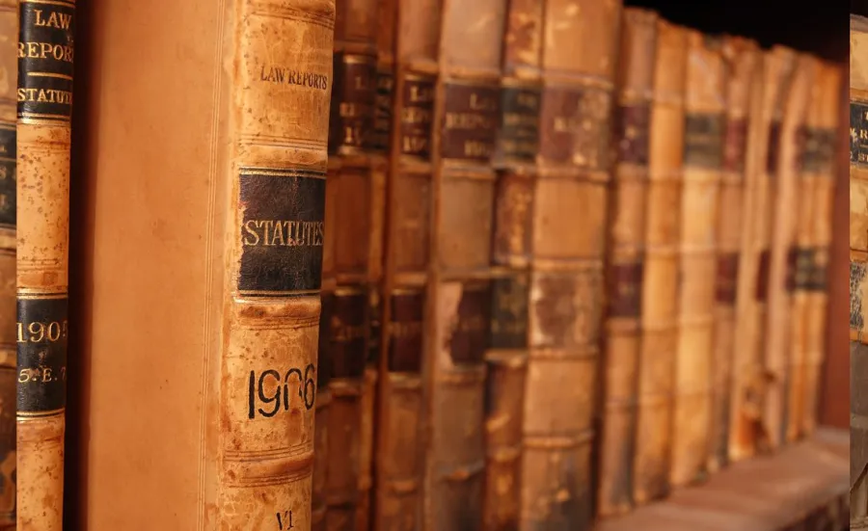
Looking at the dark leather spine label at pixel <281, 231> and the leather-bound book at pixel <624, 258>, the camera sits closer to the dark leather spine label.
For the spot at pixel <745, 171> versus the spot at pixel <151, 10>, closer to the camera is the spot at pixel <151, 10>.
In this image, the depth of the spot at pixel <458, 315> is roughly 604 mm.
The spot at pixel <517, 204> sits 629 mm from the camera.
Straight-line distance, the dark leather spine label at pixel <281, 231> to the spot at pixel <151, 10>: 92 mm.
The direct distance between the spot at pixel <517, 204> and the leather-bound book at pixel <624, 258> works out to 100 mm.
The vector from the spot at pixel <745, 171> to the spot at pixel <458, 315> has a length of 263 mm.
